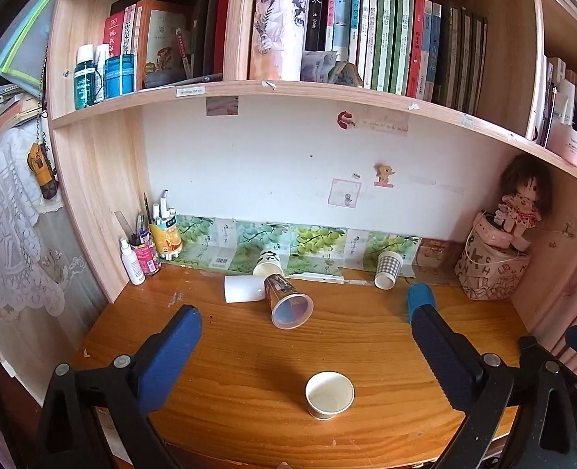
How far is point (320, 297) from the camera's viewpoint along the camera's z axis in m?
0.586

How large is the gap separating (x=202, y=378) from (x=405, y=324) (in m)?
0.452

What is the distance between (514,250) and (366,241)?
44.5 centimetres

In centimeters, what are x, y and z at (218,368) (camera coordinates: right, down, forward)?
(-13.5, 25.4, 41.7)

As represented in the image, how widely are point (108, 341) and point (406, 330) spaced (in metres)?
0.678

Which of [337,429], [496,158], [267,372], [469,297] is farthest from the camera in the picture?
[469,297]

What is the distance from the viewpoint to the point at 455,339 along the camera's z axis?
71mm

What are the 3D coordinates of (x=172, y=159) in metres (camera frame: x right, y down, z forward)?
(-0.316, -0.202, 0.607)

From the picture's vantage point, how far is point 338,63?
24.9 centimetres

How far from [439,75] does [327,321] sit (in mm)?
542

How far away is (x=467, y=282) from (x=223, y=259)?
2.324ft

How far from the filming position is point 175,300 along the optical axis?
552mm

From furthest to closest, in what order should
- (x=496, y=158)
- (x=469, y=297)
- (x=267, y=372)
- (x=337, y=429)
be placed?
(x=469, y=297), (x=496, y=158), (x=267, y=372), (x=337, y=429)

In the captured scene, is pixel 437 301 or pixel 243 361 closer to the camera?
pixel 243 361

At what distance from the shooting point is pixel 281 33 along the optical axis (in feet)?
0.714

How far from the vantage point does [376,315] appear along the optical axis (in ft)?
1.768

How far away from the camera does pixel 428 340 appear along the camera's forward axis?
84 mm

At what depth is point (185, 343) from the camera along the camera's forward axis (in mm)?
94

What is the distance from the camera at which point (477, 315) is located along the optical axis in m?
0.511

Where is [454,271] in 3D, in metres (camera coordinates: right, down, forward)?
(0.519, 0.117, 0.661)

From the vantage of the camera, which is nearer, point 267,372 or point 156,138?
point 267,372

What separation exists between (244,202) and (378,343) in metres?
0.474

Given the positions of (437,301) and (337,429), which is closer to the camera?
(337,429)
